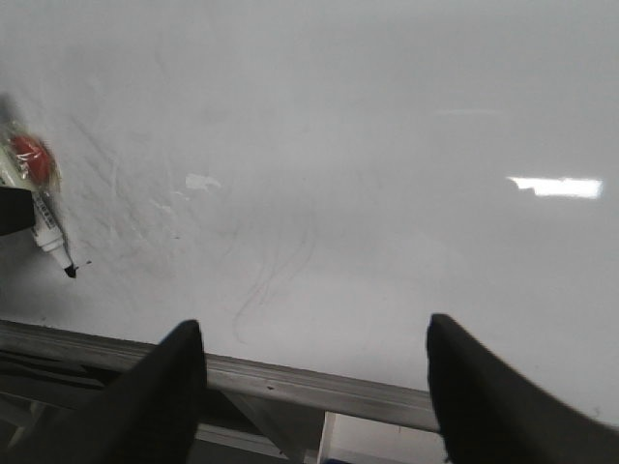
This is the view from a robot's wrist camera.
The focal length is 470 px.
1. The marker near [45, 231] is the destination. Which way should the whiteboard near [286, 169] be pushed: left or right?
Left.
2. Would a 7cm forward shift leave the gripper's fingertips short of the whiteboard near [286, 169]?
Yep.
3. Suppose the gripper extends 40cm forward. Do the fingertips end up short of the point level with the marker near [45, 231]?
Nope.
